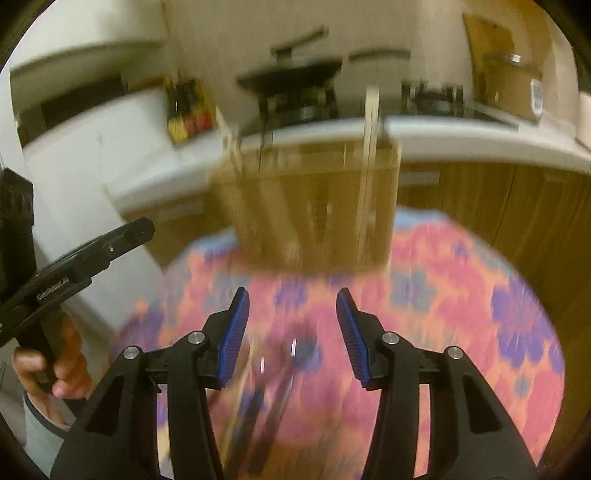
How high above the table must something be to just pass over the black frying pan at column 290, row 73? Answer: About 11.3 inches
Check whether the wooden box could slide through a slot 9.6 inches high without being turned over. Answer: Yes
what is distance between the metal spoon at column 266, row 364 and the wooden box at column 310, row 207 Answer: About 6.3 inches
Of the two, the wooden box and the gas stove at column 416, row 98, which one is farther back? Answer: The gas stove
